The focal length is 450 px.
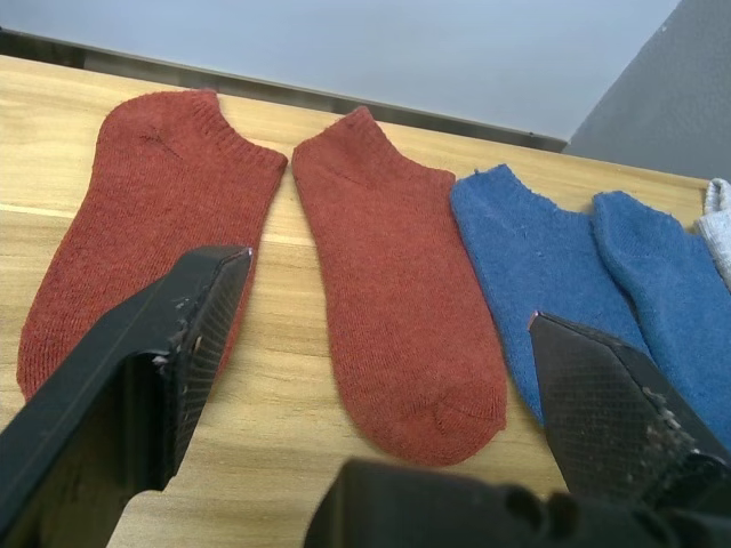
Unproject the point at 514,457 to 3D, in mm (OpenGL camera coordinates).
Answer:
(61, -75, -185)

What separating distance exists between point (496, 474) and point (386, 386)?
5.6cm

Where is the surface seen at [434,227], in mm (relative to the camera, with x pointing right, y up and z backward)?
(36, 25, -243)

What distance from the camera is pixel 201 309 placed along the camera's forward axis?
6.9 cm

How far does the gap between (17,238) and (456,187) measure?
8.87 inches

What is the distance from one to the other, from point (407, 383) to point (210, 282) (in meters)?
0.132

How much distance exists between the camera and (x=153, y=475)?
69 mm

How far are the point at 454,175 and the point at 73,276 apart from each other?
7.85 inches

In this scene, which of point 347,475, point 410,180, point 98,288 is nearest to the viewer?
point 347,475

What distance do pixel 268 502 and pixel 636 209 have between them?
23.6cm

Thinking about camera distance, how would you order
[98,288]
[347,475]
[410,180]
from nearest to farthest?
[347,475], [98,288], [410,180]

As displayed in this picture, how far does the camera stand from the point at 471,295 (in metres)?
0.220

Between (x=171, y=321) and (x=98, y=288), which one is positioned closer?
(x=171, y=321)

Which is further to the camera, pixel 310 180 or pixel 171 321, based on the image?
pixel 310 180

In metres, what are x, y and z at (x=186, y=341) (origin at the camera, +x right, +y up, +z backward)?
(-0.026, -0.010, -0.064)

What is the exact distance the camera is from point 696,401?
7.54 inches

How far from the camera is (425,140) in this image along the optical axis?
28.6 cm

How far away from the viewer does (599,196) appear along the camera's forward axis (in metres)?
0.250

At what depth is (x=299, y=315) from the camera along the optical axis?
217mm

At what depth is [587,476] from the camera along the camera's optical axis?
0.076 m

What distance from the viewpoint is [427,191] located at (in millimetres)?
258

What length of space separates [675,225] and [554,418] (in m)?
0.212

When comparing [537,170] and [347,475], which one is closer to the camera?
[347,475]
